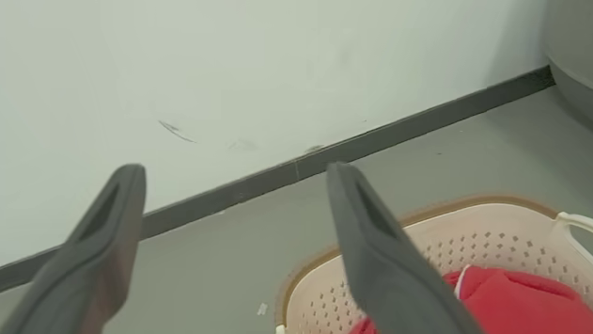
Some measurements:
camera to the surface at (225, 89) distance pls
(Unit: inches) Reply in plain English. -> Relative to the camera, the surface at (225, 89) sits at a depth of 22.6 inches.
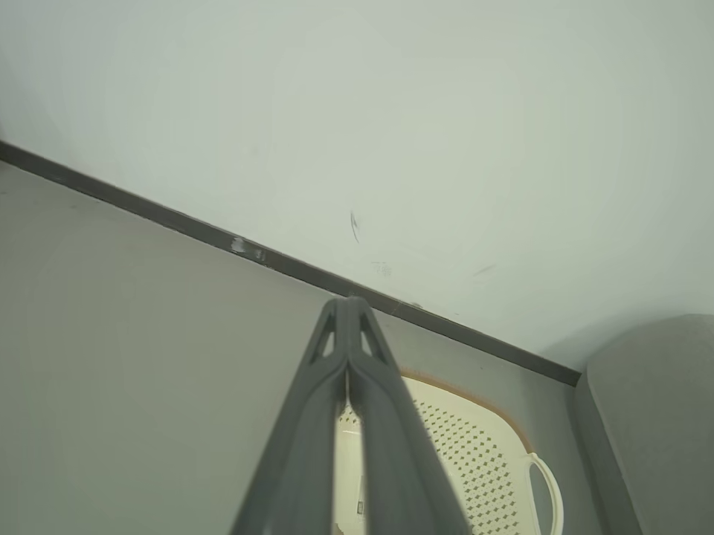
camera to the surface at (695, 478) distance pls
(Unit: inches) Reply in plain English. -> Relative to the camera, the surface at (695, 478) sits at a depth of 17.6 inches.
